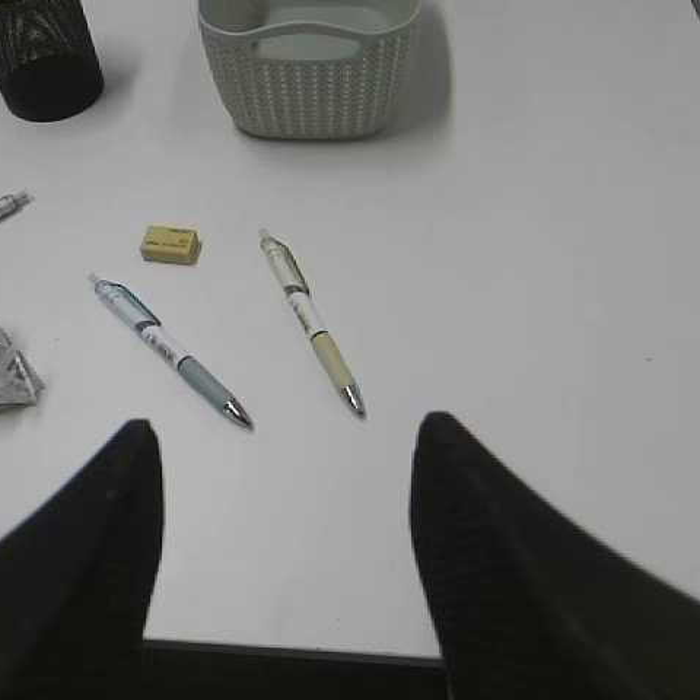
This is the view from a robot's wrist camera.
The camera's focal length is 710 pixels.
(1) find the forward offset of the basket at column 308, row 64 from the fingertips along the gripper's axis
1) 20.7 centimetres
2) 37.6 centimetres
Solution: 2) 37.6 centimetres
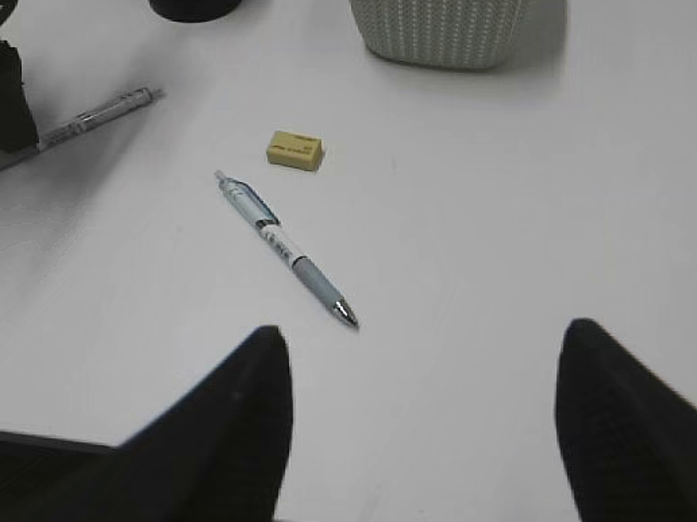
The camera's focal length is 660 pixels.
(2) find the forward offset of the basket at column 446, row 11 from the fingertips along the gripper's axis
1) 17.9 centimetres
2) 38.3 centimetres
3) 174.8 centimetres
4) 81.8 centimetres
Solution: 2) 38.3 centimetres
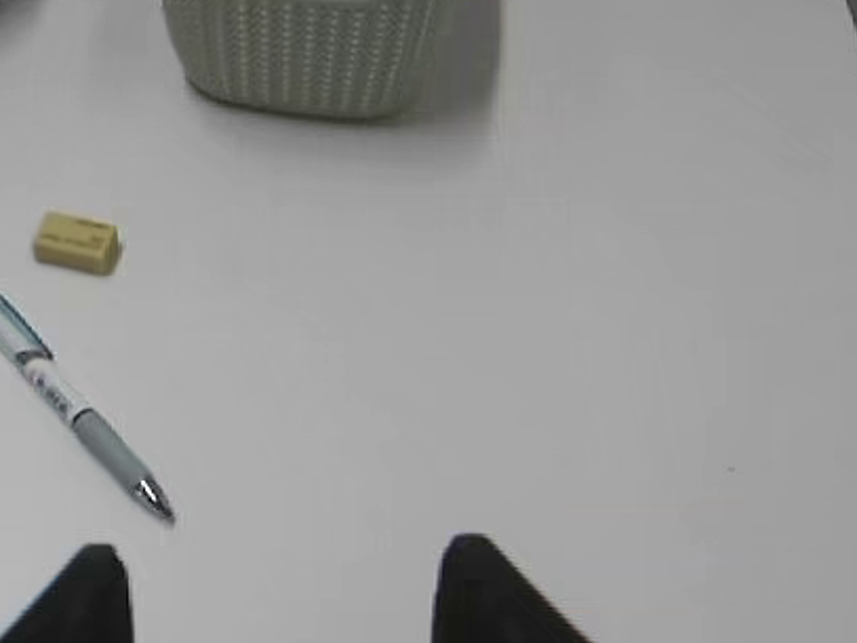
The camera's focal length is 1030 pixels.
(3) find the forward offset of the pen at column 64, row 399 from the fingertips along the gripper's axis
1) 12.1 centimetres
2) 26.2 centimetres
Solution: 2) 26.2 centimetres
